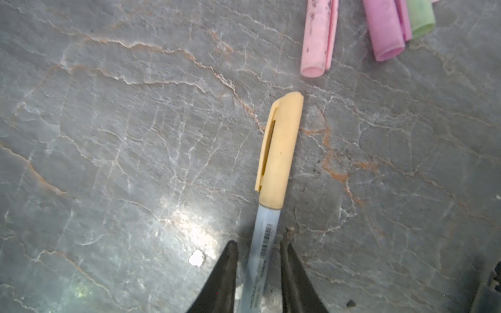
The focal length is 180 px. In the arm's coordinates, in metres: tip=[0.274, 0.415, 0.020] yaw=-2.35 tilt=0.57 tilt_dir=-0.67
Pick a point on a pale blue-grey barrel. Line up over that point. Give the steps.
Pale blue-grey barrel: at (267, 230)
Spot straight below the gripper: (256, 251)
Error right in the picture ≈ 0.006 m
Error up in the picture ≈ 0.011 m
Picture right, in the arm's axes = (cos(yaw), sin(yaw)) = (cos(-2.35), sin(-2.35)) = (-0.703, -0.711)
Picture up, in the arm's axes = (-sin(yaw), cos(yaw)) = (0.711, -0.703)
Move = error right * picture right + error up * picture up = 0.006 * (-0.703, -0.711) + 0.011 * (0.711, -0.703) = (0.004, -0.012) m
Target = tip + move = (0.274, 0.415) + (0.004, -0.012) = (0.278, 0.403) m
Distance to move = sqrt(0.004^2 + (-0.012)^2) = 0.013 m
Lined up already (within 0.02 m)? 0.013 < 0.02, so yes
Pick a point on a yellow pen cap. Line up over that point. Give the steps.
Yellow pen cap: at (280, 146)
Spot straight below the gripper: (256, 251)
Error right in the picture ≈ 0.013 m
Error up in the picture ≈ 0.054 m
Picture right, in the arm's axes = (cos(yaw), sin(yaw)) = (cos(-2.35), sin(-2.35)) = (-0.703, -0.711)
Picture up, in the arm's axes = (-sin(yaw), cos(yaw)) = (0.711, -0.703)
Move = error right * picture right + error up * picture up = 0.013 * (-0.703, -0.711) + 0.054 * (0.711, -0.703) = (0.029, -0.047) m
Target = tip + move = (0.274, 0.415) + (0.029, -0.047) = (0.303, 0.368) m
Distance to move = sqrt(0.029^2 + (-0.047)^2) = 0.055 m
Lined up already (within 0.02 m)? 0.055 >= 0.02, so no
